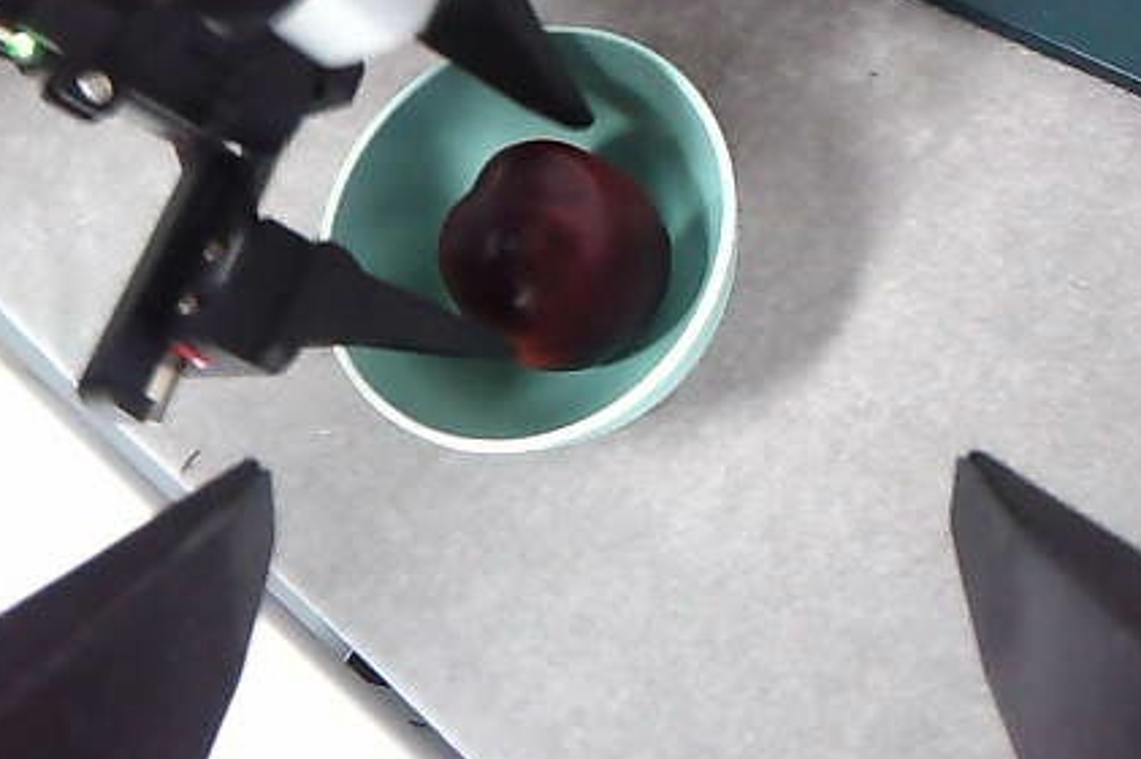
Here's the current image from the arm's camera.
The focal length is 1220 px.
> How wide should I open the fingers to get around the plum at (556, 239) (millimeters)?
Looks like 62 millimeters.
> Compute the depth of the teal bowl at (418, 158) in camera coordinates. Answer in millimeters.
Its depth is about 352 millimeters.
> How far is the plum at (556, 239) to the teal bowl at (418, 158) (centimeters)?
My estimate is 6.5 centimeters.
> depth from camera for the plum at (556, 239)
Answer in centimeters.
30.8 centimeters from the camera.
